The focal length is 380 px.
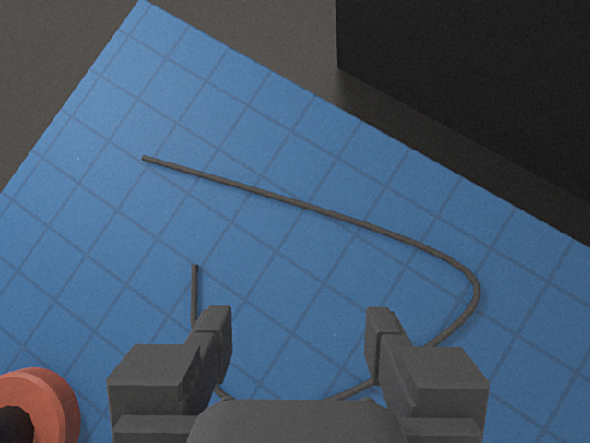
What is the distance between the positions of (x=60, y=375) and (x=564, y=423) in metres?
0.39

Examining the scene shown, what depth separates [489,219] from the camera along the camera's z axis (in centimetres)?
29.0

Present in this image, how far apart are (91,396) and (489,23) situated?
715mm

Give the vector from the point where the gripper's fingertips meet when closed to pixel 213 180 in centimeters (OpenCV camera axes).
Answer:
(-7.0, -8.0, 16.5)

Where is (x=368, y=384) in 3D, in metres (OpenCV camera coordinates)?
(0.054, 0.120, 0.278)

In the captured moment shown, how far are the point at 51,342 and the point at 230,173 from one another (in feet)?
0.68

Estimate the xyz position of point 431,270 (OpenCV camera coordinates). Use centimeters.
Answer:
(10.6, 3.8, 29.0)

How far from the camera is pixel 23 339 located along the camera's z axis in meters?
0.33

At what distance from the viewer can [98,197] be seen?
0.34 m

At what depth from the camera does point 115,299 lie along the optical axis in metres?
0.32

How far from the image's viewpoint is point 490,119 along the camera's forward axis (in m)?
0.81

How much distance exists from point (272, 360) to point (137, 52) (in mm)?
301

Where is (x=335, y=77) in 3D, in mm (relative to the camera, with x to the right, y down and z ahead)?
(107, -384, 1007)

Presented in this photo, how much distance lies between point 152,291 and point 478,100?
0.75 metres

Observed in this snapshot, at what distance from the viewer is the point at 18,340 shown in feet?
1.07

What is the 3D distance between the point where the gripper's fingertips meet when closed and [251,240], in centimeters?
16.4

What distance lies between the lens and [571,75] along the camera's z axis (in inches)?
23.13

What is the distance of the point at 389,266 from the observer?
294mm

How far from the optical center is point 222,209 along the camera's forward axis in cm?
31.9

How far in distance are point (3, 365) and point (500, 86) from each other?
82.9 centimetres
